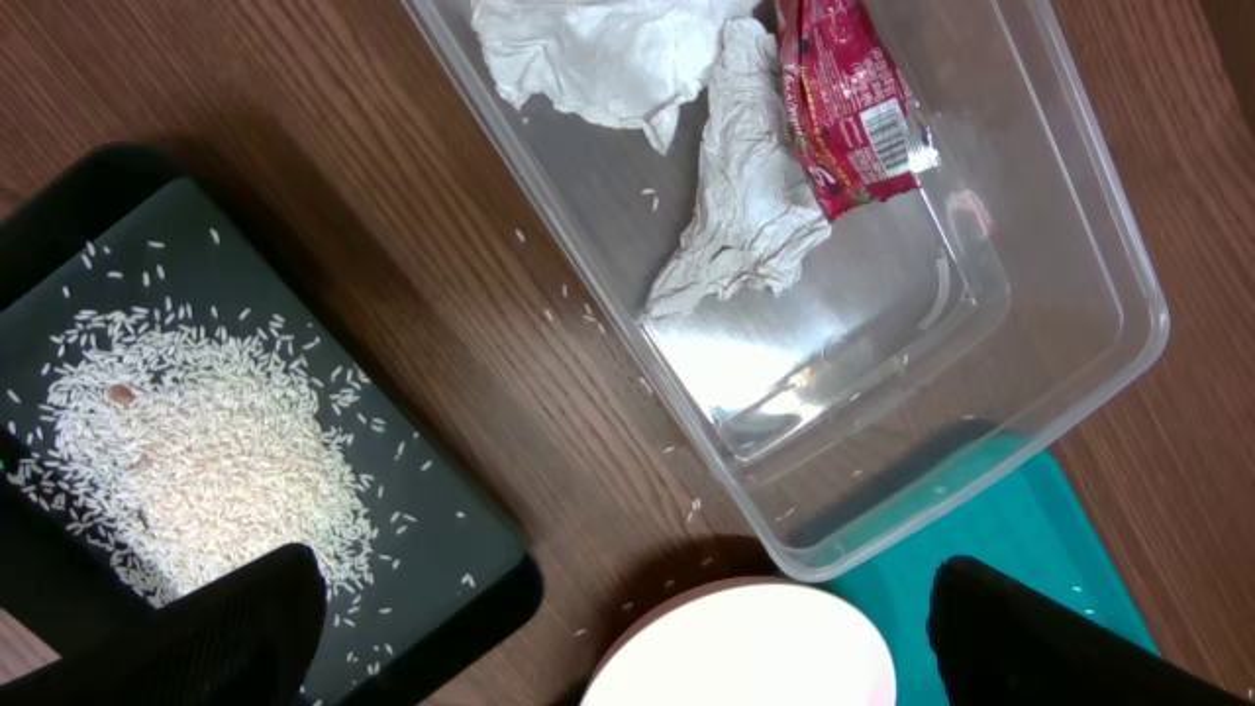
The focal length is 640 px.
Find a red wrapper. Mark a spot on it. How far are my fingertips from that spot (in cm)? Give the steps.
Where the fingertips would meet: pixel (623, 580), depth ≈ 9.5 cm
Red wrapper: pixel (848, 95), depth ≈ 28.2 cm
Forward = object depth - fingertip depth = 28.2 - 9.5 = 18.7 cm
Right of the fingertips ≈ 9.8 cm
Down from the fingertips ≈ -14.9 cm
Total distance = √(forward² + right² + down²) = √(18.7² + 9.8² + (-14.9)²) = 25.8 cm
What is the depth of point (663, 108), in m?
0.294
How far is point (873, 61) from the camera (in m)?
0.282
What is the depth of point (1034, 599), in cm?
7.7
